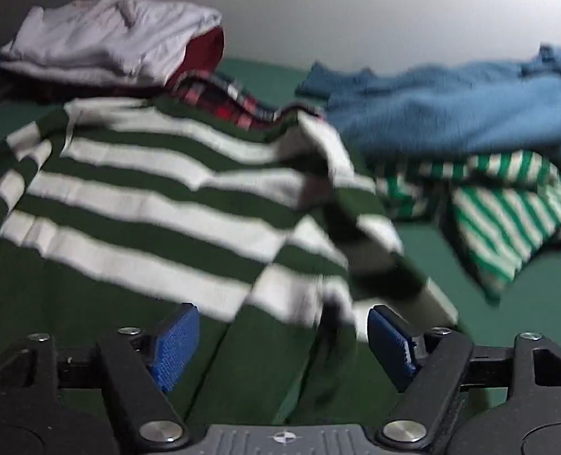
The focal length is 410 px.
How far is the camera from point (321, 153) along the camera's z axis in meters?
0.335

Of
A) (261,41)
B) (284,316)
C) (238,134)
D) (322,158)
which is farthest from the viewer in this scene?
(261,41)

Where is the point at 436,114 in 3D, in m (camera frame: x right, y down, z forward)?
(0.123, -0.088, 0.303)

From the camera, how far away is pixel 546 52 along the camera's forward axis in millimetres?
414

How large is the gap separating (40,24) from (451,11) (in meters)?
0.561

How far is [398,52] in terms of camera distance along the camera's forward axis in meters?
0.530

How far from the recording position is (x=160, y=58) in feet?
1.365

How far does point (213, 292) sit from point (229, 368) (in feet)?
0.228

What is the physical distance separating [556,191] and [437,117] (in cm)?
13.7

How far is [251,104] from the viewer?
0.422 meters

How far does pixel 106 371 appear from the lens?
76 mm

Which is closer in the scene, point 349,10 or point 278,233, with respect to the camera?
point 278,233

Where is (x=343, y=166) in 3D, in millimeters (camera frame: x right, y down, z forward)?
(47, -46, 307)

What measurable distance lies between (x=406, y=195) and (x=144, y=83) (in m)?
0.298

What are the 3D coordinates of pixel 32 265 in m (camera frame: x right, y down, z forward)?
(-0.187, 0.031, 0.273)

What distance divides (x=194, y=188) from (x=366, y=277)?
162 millimetres

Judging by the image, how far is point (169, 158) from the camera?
37.1 centimetres

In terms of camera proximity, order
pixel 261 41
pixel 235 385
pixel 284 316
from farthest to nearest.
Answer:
pixel 261 41
pixel 284 316
pixel 235 385

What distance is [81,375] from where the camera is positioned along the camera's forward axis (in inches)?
3.27

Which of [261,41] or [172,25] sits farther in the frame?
[261,41]

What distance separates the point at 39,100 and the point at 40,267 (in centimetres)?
30.7

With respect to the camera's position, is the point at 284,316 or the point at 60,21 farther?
the point at 60,21

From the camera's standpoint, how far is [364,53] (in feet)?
1.784
